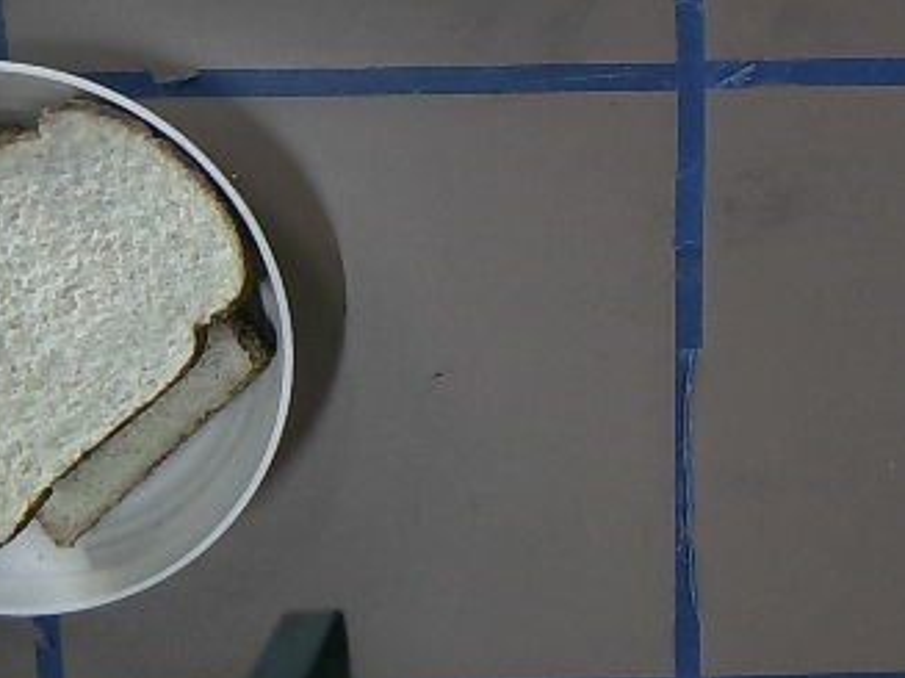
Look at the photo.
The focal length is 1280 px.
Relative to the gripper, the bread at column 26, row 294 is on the left.
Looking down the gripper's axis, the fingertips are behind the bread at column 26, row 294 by 0.271 m.
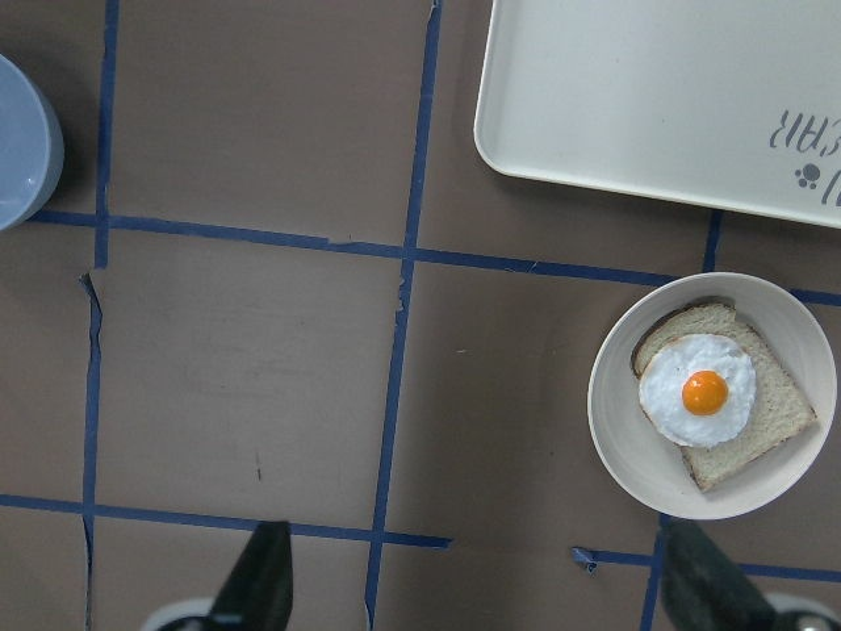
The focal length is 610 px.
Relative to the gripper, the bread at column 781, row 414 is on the right.
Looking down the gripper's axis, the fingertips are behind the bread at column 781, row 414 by 0.320 m.
